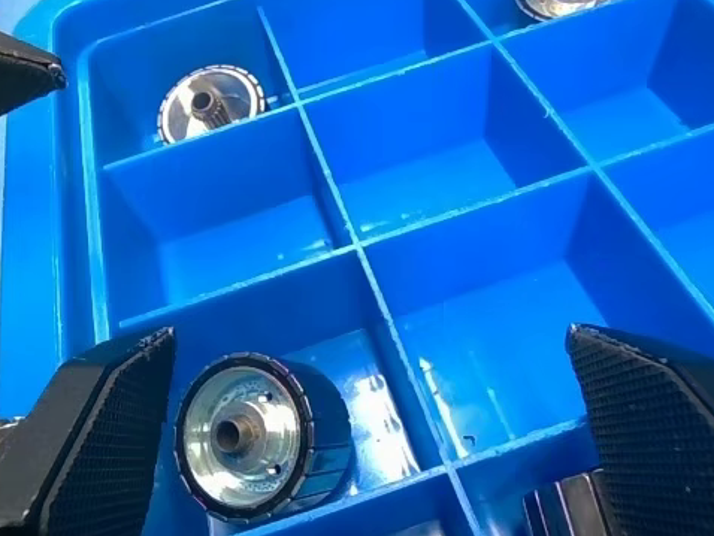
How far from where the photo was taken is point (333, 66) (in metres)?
0.205

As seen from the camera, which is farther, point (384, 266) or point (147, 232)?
point (147, 232)

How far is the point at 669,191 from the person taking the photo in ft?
0.499

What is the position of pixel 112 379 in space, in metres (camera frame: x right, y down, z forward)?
(-0.032, 0.015, 0.075)

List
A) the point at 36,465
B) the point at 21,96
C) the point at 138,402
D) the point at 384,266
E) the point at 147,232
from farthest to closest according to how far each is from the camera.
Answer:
the point at 147,232 > the point at 384,266 > the point at 21,96 > the point at 138,402 > the point at 36,465

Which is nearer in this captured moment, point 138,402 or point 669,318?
point 138,402

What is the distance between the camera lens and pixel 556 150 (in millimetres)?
150

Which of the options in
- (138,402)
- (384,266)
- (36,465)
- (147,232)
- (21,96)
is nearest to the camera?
(36,465)

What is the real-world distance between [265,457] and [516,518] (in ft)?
0.176

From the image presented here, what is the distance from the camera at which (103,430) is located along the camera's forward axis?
70 mm

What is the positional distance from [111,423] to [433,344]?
3.74 inches

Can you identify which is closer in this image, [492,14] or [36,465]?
[36,465]

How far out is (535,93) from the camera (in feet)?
0.497

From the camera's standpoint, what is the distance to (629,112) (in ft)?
0.619

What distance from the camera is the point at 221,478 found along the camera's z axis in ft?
0.385

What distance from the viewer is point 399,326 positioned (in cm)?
15.6

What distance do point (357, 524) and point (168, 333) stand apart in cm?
5.1

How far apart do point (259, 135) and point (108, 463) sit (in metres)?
0.108

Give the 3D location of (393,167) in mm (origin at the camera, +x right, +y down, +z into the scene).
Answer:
(11, -31, 186)

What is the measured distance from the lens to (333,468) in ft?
0.407

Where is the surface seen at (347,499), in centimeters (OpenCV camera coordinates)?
(-0.2, 3.9, 10.0)

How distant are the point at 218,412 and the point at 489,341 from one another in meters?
0.070

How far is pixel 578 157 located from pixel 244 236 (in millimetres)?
94
